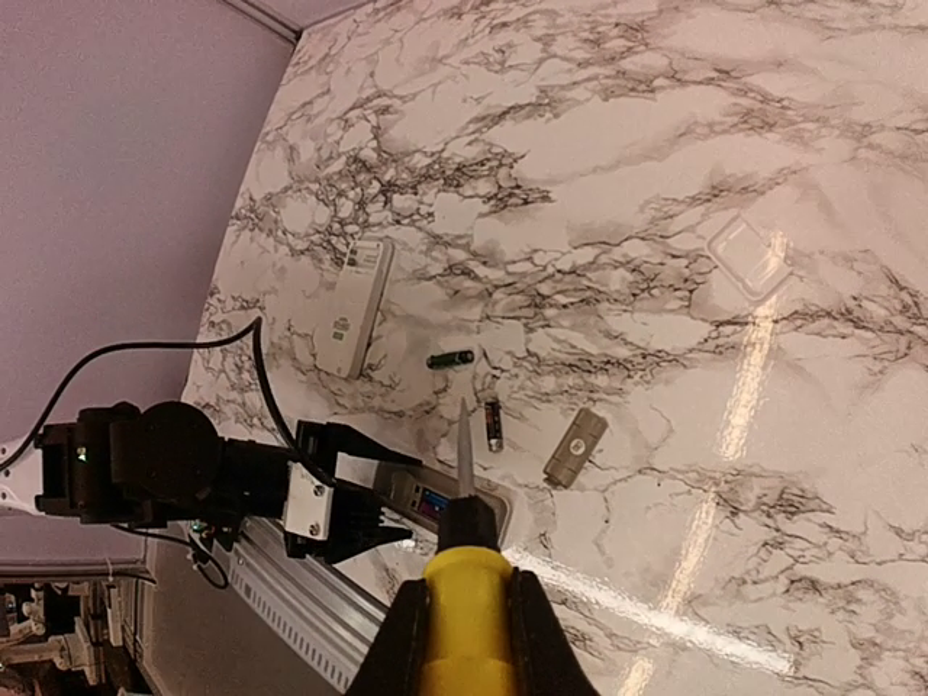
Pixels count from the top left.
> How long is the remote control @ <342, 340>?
136 mm.
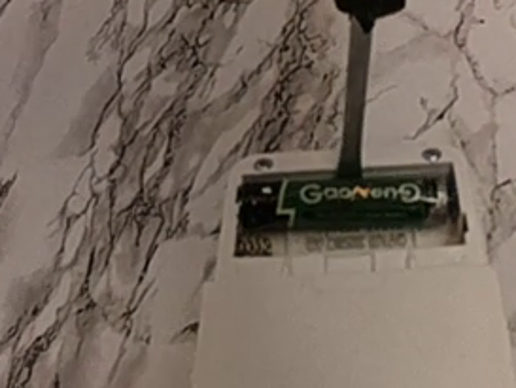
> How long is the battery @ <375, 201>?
44 mm.
